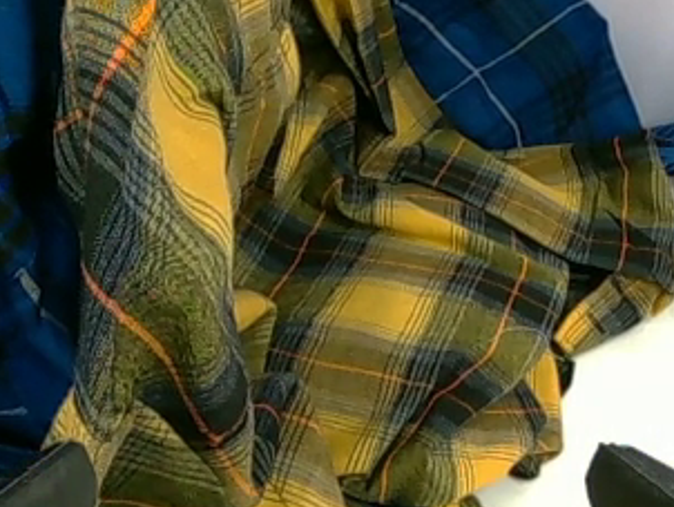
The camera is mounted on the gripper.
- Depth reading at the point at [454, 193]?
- 58.9 cm
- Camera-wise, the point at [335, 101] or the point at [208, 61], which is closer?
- the point at [208, 61]
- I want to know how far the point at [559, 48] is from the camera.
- 64.8 cm
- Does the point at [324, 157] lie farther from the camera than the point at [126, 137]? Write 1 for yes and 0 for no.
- 1
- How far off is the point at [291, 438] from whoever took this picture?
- 35.0 cm
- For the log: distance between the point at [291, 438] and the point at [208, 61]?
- 16.3 cm
